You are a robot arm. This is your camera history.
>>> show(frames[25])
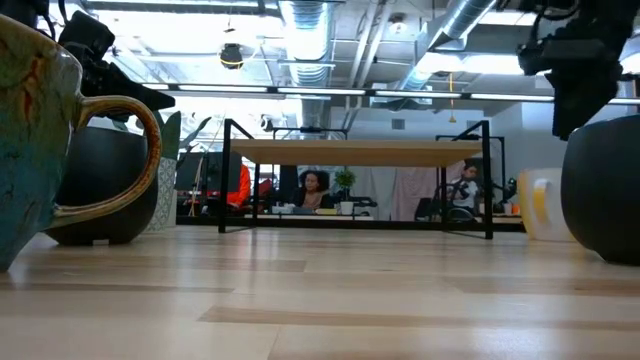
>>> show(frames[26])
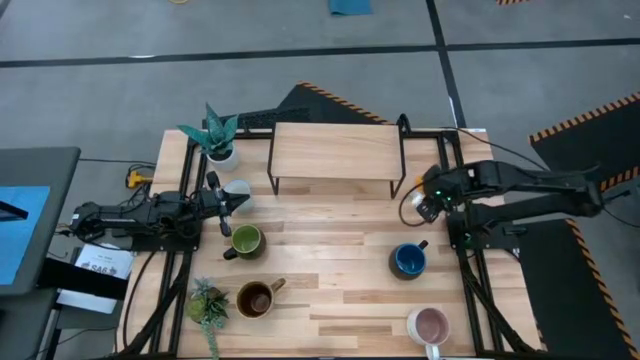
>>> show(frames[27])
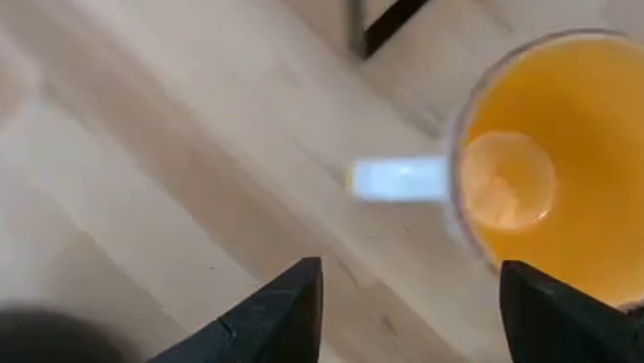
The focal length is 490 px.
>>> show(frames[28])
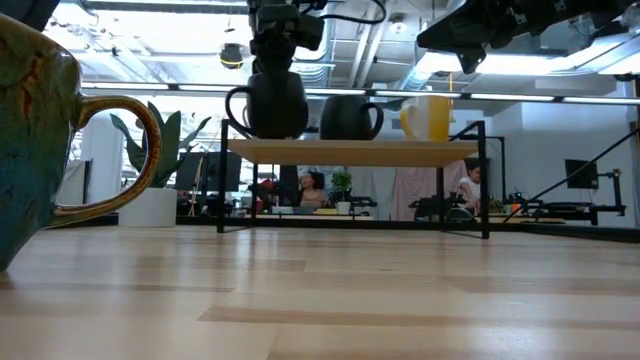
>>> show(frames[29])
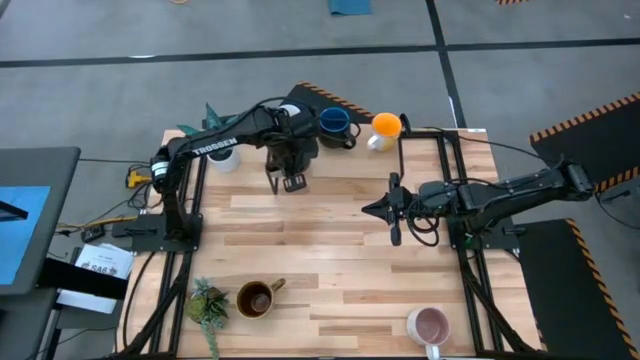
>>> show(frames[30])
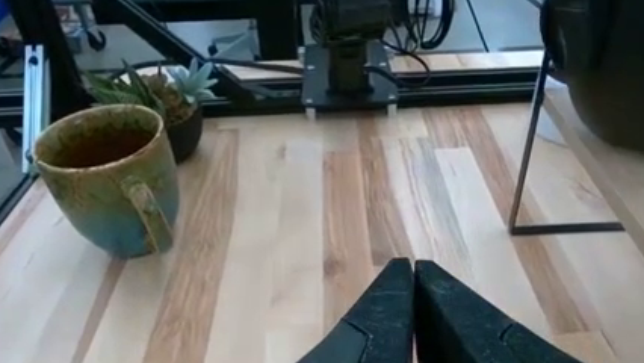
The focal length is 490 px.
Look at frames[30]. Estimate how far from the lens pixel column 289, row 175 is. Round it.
59 centimeters

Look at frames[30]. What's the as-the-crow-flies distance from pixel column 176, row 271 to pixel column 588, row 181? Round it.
45 centimeters

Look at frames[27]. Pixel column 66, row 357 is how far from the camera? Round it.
23 centimeters

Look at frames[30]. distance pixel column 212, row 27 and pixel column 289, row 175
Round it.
72 centimeters

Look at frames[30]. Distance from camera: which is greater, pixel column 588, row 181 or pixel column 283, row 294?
pixel column 588, row 181

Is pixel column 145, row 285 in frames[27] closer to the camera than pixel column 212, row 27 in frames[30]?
yes

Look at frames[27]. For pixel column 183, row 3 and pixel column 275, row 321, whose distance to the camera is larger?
pixel column 183, row 3

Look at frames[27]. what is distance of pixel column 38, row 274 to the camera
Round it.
23 centimeters

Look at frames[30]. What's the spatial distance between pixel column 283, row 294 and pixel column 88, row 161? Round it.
22 centimeters

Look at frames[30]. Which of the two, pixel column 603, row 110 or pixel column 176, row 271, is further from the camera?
pixel column 176, row 271

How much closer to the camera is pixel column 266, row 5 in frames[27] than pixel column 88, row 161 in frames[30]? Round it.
26 centimeters

